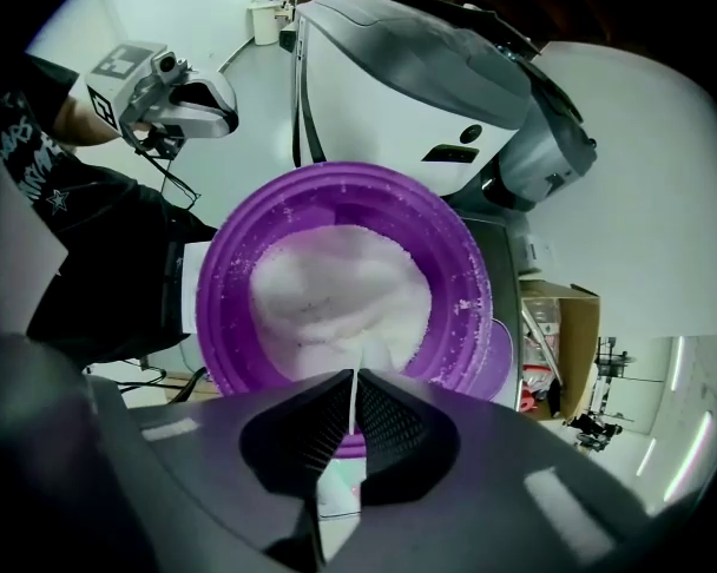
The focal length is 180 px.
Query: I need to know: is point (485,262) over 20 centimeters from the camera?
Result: yes
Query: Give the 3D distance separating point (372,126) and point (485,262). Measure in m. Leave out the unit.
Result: 0.330
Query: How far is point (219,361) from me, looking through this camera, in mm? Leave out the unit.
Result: 74
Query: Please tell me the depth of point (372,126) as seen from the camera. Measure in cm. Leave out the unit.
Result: 25.1
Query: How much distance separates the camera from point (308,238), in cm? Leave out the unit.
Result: 13.7
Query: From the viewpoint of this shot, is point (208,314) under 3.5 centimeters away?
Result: no
